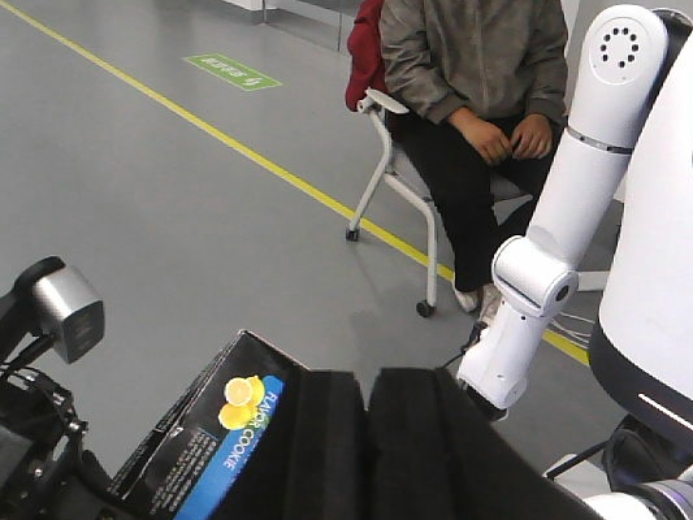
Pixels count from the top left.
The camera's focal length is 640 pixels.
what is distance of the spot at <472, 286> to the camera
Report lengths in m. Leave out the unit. 2.003
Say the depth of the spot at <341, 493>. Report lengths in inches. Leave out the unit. 3.4
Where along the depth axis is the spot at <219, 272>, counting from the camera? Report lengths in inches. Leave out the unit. 85.7
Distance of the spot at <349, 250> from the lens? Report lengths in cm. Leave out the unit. 236.6
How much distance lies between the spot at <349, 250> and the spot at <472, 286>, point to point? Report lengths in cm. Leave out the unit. 54.3
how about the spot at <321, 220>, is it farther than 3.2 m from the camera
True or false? false
